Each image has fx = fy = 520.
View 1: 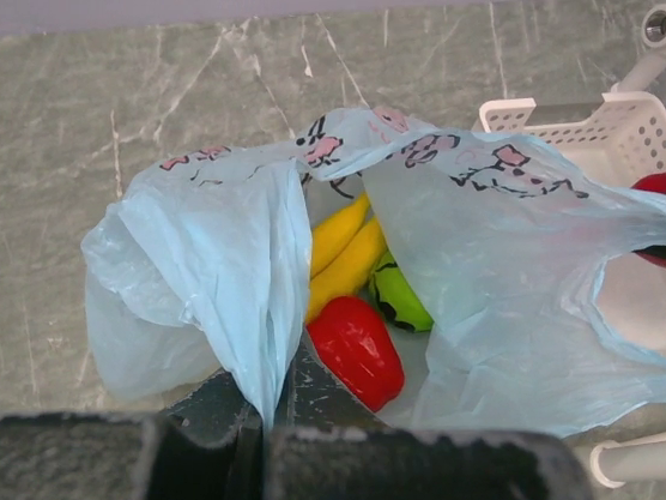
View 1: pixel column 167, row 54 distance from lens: 578 mm
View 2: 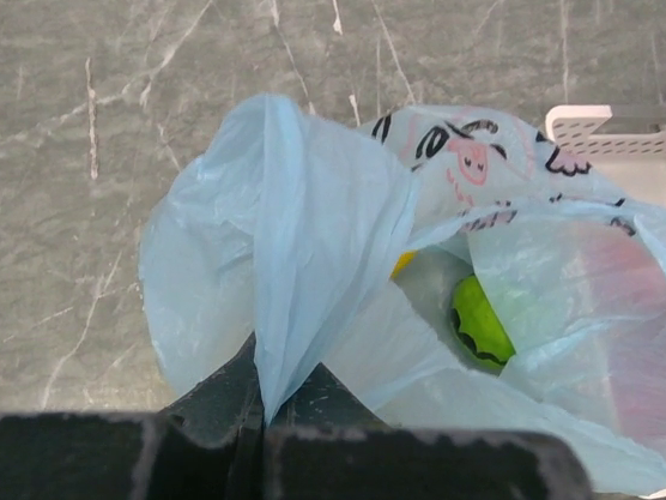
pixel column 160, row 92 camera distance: 425 mm
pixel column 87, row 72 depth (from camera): 413 mm
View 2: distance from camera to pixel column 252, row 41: 459 mm
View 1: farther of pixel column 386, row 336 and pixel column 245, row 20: pixel column 245, row 20
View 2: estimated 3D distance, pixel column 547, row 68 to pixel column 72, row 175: 461 mm
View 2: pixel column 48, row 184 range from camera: 384 mm
